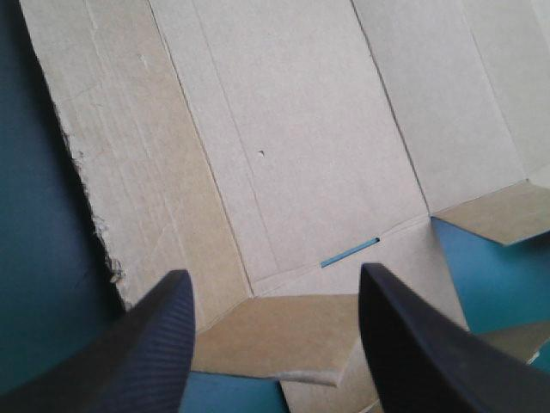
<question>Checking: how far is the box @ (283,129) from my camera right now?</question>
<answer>32.3 cm.</answer>
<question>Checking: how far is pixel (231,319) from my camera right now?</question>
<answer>25.2 cm.</answer>
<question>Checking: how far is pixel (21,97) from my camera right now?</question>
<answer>25.2 cm.</answer>
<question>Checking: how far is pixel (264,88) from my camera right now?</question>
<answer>32.4 cm.</answer>
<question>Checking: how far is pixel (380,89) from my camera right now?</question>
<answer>37.2 cm.</answer>
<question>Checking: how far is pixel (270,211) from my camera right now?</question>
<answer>30.4 cm.</answer>
